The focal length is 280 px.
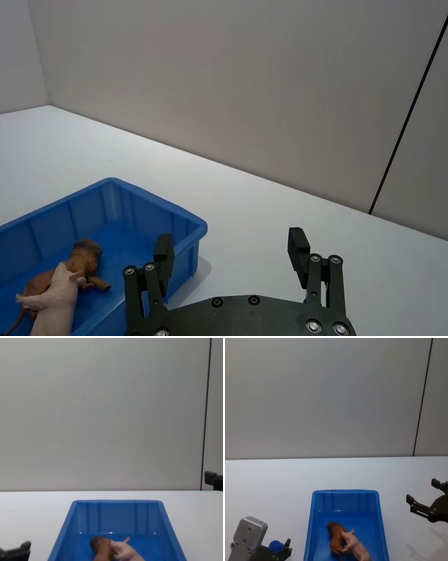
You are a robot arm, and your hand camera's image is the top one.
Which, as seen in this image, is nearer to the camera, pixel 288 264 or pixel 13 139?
pixel 288 264

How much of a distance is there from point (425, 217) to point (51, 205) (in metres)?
0.545

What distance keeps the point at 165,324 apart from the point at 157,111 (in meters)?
0.606

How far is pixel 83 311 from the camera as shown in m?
0.289

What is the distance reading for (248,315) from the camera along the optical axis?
98mm

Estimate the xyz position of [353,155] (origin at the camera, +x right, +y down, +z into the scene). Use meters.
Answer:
(0.221, -0.022, 0.463)

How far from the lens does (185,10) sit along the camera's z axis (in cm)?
52.4

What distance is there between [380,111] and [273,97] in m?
0.173

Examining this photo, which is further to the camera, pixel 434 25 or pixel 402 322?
pixel 434 25

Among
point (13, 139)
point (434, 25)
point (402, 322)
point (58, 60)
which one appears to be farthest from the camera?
point (58, 60)

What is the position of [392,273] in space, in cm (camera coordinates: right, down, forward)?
(22.9, 14.2, 36.8)

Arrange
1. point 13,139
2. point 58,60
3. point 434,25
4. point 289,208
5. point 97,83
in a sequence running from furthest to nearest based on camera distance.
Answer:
point 58,60, point 97,83, point 13,139, point 289,208, point 434,25

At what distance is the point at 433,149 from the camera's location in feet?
1.309

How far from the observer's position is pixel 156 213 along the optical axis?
357 millimetres

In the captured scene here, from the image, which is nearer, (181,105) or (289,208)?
(289,208)

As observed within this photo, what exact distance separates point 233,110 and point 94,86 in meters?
0.429

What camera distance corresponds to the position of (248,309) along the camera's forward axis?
10.1 centimetres

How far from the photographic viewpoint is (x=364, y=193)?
1.562 ft

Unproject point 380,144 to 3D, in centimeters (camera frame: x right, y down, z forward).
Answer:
(25.1, -3.8, 43.4)

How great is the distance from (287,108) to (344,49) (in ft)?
0.417

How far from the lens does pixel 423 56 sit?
0.367 meters

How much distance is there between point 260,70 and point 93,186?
33.6 cm

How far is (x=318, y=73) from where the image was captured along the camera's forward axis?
1.456ft
